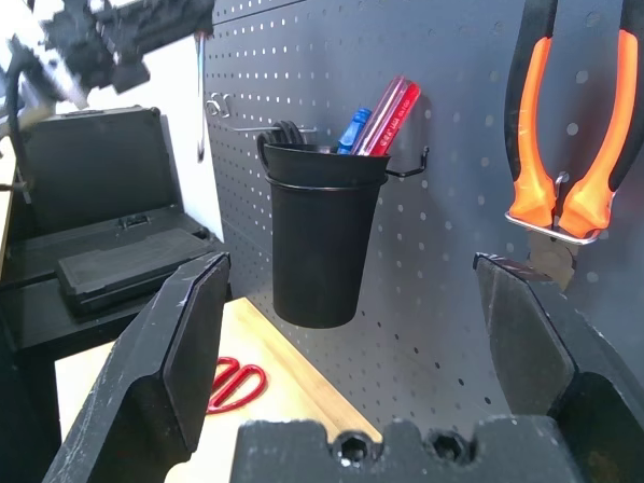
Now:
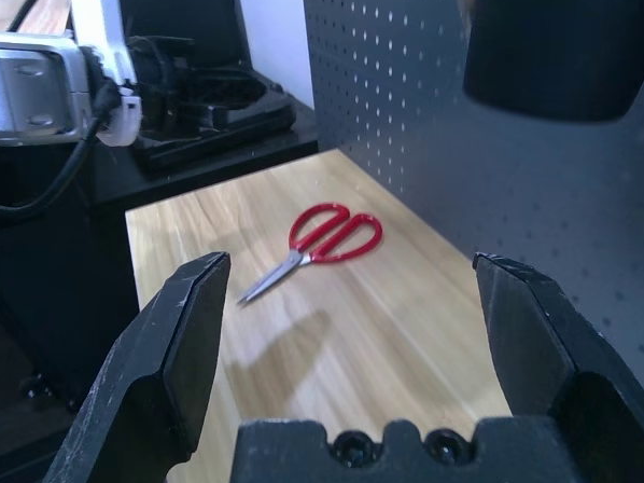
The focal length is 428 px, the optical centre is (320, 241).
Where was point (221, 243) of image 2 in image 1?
hidden
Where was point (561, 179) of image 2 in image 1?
[372, 339]
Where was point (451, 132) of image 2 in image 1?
hidden
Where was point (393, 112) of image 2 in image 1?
hidden
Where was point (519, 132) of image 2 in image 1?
hidden
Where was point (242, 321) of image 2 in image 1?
hidden
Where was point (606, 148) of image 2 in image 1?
[388, 322]
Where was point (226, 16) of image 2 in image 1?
[160, 171]
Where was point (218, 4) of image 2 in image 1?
[152, 162]
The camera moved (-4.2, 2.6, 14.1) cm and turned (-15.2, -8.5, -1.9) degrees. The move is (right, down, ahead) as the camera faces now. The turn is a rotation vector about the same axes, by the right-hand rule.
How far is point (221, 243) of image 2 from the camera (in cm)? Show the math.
Same point in image 1: hidden, so can't triangulate
Depth ≈ 43.9 cm
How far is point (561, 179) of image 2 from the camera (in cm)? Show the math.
Same point in image 1: (372, 339)
Lens distortion: small
Without the rotation = (372, 339) rotated by (15.2, 8.5, 1.9) degrees = (435, 227)
Disparity in x = 435 - 561 = -126 px
Pixels from centre = 435 - 320 = 115 px
Depth = (focal length × move right - pixels from centre × move ahead) / disparity = (428 × (-4.2) - 115 × 14.1) / (-126) = (-1797.6 - 1621.5) / (-126) = -3419.1 / (-126) = 27.1 cm
